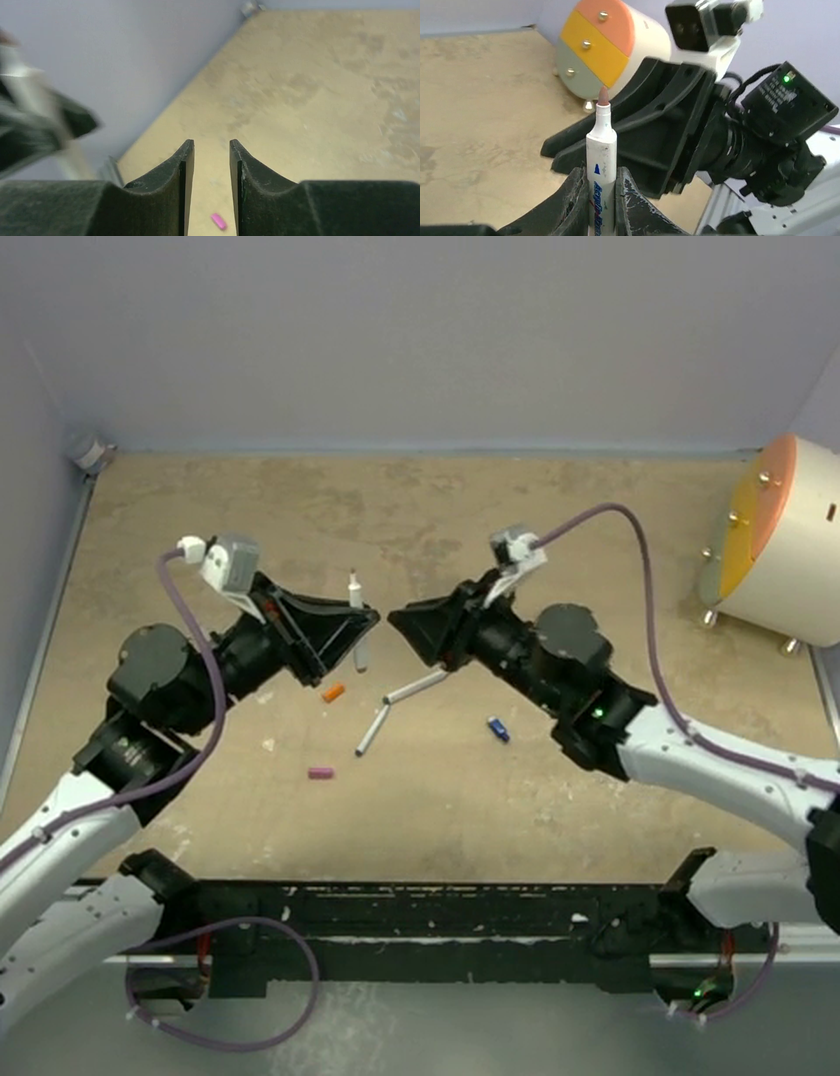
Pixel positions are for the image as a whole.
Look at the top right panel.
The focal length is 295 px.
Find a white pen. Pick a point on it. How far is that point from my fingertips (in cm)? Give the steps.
Where the fingertips would meet: at (604, 172), depth ≈ 14.8 cm
White pen: at (602, 163), depth ≈ 11.6 cm
Forward = object depth − fingertip depth = 11.6 − 14.8 = -3.2 cm
Right of the fingertips ≈ 0.1 cm
Down from the fingertips ≈ -0.9 cm
Straight-line distance = √(forward² + right² + down²) = √((-3.2)² + 0.1² + (-0.9)²) = 3.3 cm
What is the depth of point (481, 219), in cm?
42.3
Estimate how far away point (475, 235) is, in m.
0.033
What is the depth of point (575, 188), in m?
0.108
